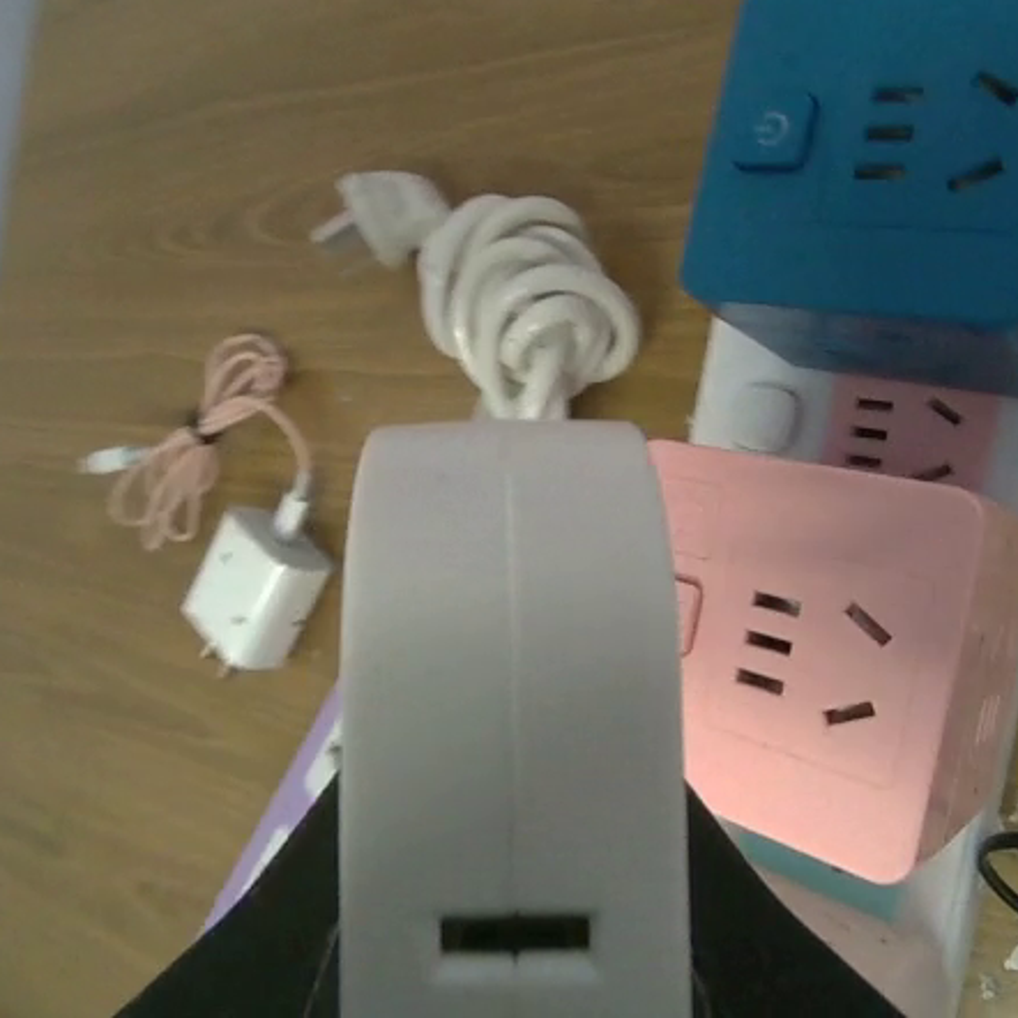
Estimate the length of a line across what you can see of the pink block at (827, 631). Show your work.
Real size ≈ 5.8 cm
Opposite edges: (795, 845), (852, 469)
Size in the image = √((852 - 795)² + (845 - 469)²) = 380 px
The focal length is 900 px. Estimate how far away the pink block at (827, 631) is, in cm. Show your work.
Distance = focal length × real size / size in the image = 900 × 5.8 / 380 = 13.7 cm
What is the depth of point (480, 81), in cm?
31.4
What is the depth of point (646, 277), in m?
0.27
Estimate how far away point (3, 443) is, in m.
0.48
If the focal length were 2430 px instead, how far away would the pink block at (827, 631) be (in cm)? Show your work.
Distance = focal length × real size / size in the image = 2430 × 5.8 / 380 = 37.1 cm
